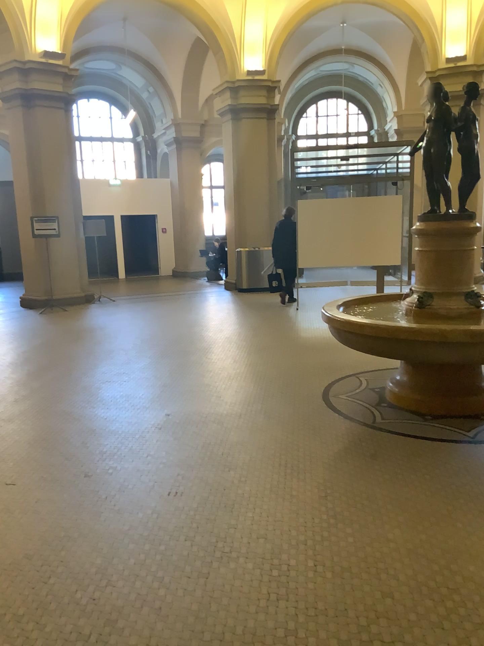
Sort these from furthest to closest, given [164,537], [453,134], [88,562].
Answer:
1. [453,134]
2. [164,537]
3. [88,562]

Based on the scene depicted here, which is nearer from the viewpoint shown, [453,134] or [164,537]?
[164,537]

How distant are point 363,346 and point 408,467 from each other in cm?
101

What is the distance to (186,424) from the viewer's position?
4148 mm

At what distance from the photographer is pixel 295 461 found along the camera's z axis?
3.45 m

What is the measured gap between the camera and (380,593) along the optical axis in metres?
2.20

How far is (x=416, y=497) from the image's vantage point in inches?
117

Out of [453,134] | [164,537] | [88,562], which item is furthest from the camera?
[453,134]

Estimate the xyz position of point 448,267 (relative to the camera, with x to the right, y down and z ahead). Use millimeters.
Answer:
(1647, -383, 4234)

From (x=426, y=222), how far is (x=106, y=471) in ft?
10.0

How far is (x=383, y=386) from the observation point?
4887 mm

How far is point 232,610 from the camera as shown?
2.14 m

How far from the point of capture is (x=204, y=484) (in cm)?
319

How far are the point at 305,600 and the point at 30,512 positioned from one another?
1.60m

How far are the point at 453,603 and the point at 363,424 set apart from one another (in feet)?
6.29

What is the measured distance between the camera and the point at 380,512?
2.82 meters

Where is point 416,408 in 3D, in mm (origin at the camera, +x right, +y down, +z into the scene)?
(1371, 727, 4184)

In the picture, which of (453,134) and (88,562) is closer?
(88,562)

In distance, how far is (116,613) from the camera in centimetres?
214

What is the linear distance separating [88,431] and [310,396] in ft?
6.19

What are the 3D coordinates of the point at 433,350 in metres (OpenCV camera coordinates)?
(1.33, 0.24, 3.68)

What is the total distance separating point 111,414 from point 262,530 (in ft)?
6.91
